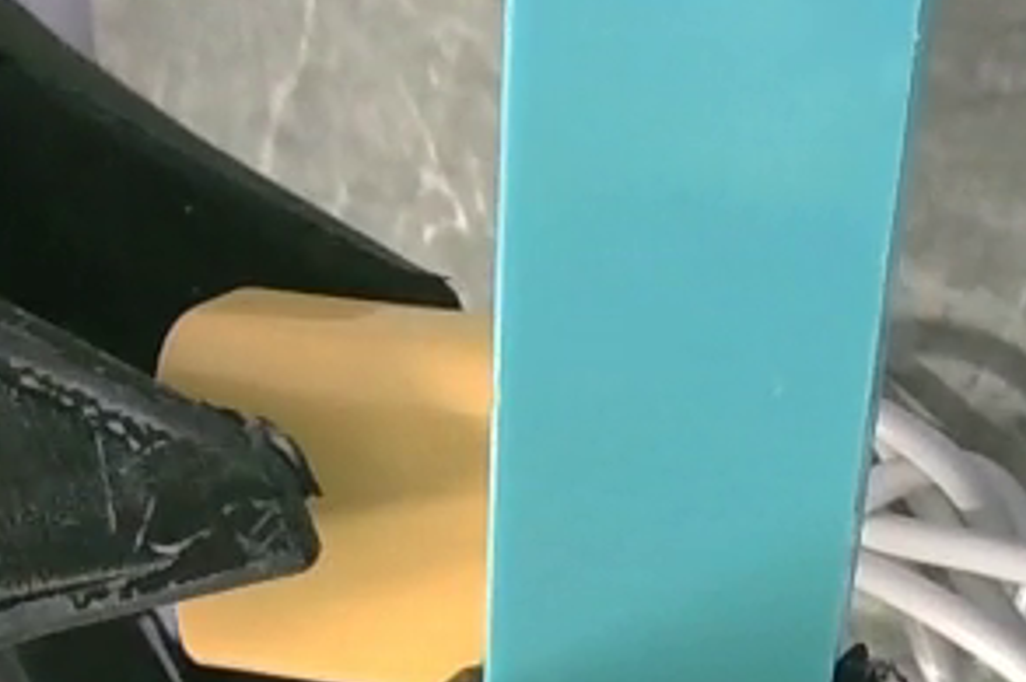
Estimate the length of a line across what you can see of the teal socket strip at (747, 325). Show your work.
Real size ≈ 3.1 cm
Endpoints: (499, 316), (881, 331)
Size in pixels = √((881 - 499)² + (331 - 316)²) = 382 px
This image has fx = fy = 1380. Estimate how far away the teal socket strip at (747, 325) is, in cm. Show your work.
Depth = focal length × real size / size in pixels = 1380 × 3.1 / 382 = 11.2 cm
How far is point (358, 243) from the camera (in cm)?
16.4
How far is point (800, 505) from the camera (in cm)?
11.5
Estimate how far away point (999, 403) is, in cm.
25.4
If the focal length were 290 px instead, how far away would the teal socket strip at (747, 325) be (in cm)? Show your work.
Depth = focal length × real size / size in pixels = 290 × 3.1 / 382 = 2.4 cm
